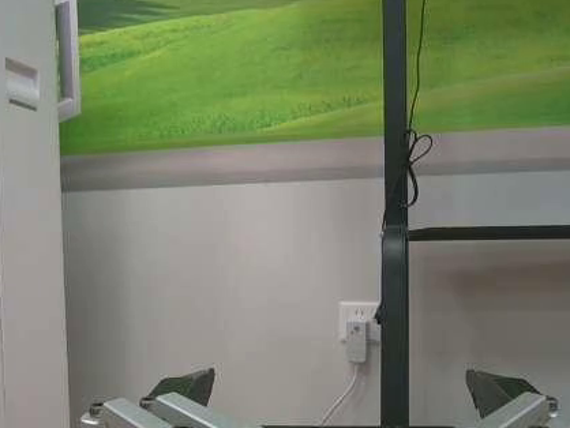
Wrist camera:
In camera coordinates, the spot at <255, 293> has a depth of 1.172 meters.
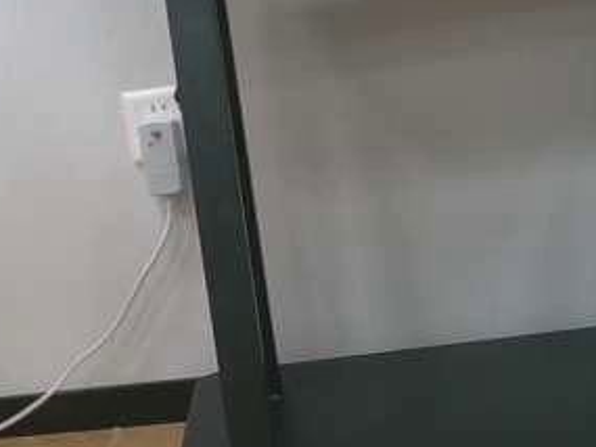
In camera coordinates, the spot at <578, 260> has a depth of 1.021 meters.
